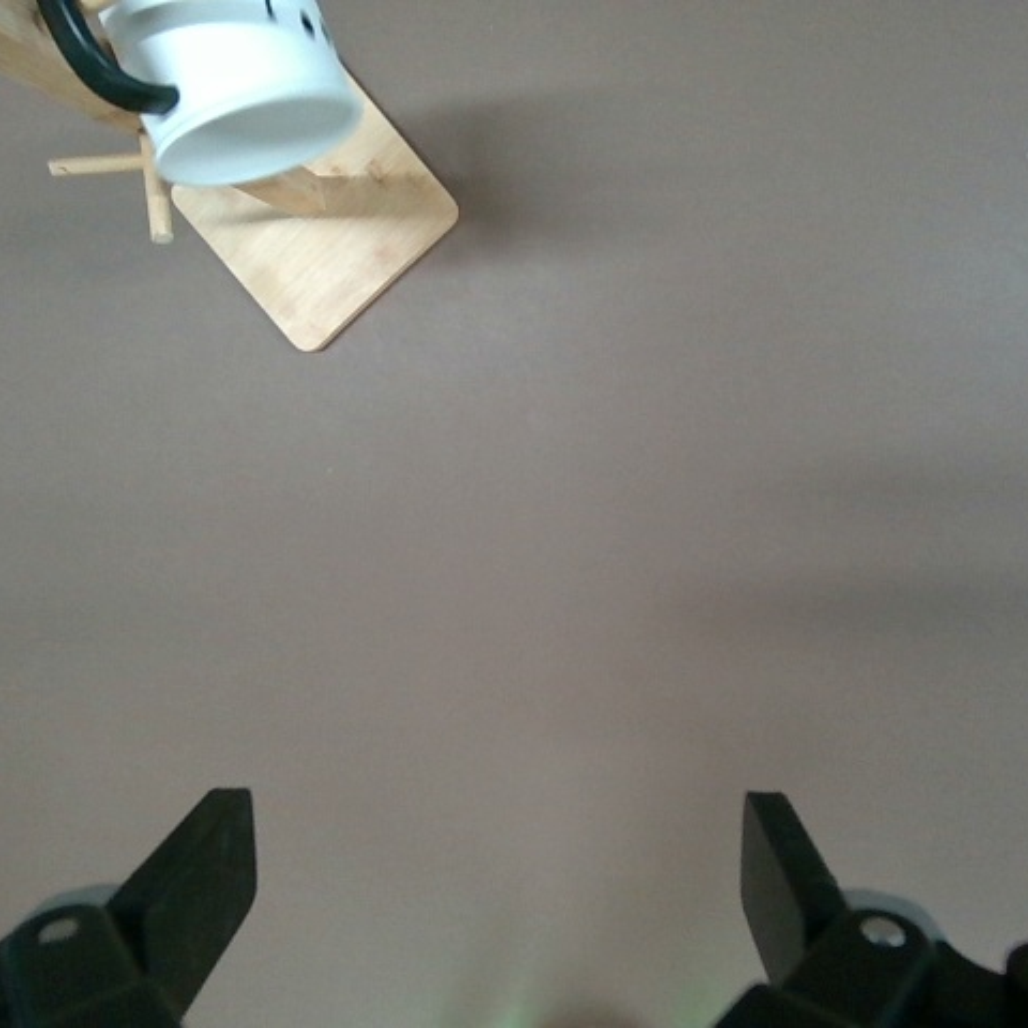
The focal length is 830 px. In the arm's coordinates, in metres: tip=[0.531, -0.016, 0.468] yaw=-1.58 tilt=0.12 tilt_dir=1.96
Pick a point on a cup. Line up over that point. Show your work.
Cup: pixel (236, 86)
Where the gripper would land: (605, 520)
Offset right in the image ≈ -0.126 m
Offset up in the image ≈ 0.212 m
Image right, in the arm's axes = (cos(yaw), sin(yaw)) = (cos(-1.58), sin(-1.58)) = (-0.009, -1.000)
Image up, in the arm's axes = (-sin(yaw), cos(yaw)) = (1.000, -0.009)
Move = offset right × image right + offset up × image up = -0.126 × (-0.009, -1.000) + 0.212 × (1.000, -0.009) = (0.213, 0.124) m
Goal = tip + move = (0.531, -0.016) + (0.213, 0.124) = (0.744, 0.108) m
Distance to move = √(0.213² + 0.124²) = 0.246 m
Already lined up (within 0.02 m)? 0.246 ≥ 0.02, so no
